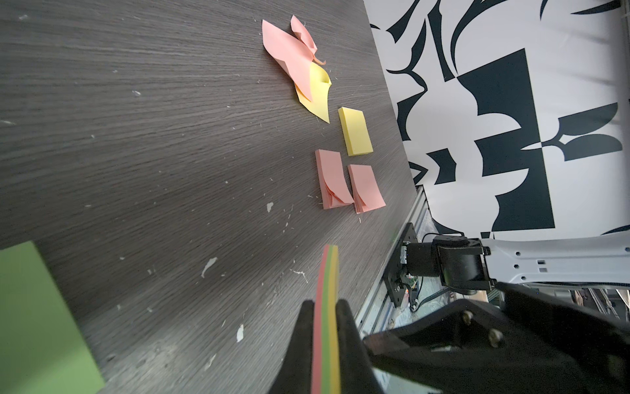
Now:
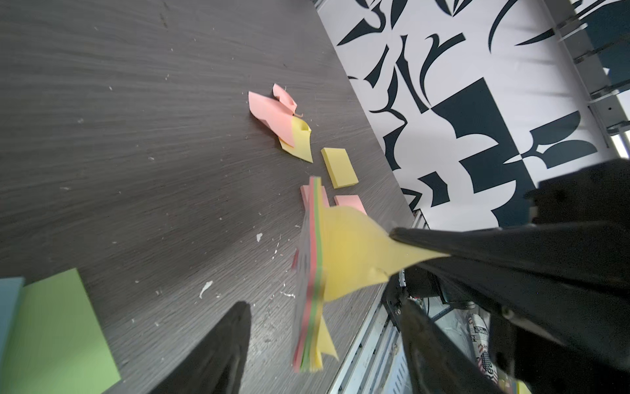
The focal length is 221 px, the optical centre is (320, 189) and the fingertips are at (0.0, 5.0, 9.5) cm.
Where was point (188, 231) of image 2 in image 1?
[187, 196]
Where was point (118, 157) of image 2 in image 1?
[88, 84]
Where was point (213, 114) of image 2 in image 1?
[219, 42]
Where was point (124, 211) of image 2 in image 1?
[100, 164]
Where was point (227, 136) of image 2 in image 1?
[235, 75]
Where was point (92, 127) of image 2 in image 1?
[43, 31]
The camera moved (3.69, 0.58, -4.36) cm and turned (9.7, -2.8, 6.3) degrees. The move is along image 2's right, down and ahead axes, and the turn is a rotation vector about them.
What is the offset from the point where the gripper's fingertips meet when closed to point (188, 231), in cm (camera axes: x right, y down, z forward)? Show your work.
In image 1: (187, 196)
Lens distortion: small, but non-square pixels can throw off triangulation
Depth ≈ 21.1 cm
Right of the camera ≈ -12.7 cm
Down from the camera ≈ 3.8 cm
Offset = (right, down, depth) - fingertips = (-12.7, 3.8, 21.1) - (0.0, 5.0, 9.5) = (-12.7, -1.2, 11.6) cm
Between the fingers? no
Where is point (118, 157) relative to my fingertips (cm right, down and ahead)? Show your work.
In image 1: (88, 84)
Lens distortion: small
With the camera's turn undone = (88, 84) rotated by (-9.7, 2.8, -6.3) degrees = (113, 153)
Disparity in x = 113 - 118 = -5 px, too small to triangulate
Depth ≈ 19.1 cm
Right of the camera ≈ -17.6 cm
Down from the camera ≈ -2.6 cm
Offset = (right, down, depth) - fingertips = (-17.6, -2.6, 19.1) - (0.0, 5.0, 9.5) = (-17.6, -7.6, 9.6) cm
Between the fingers? no
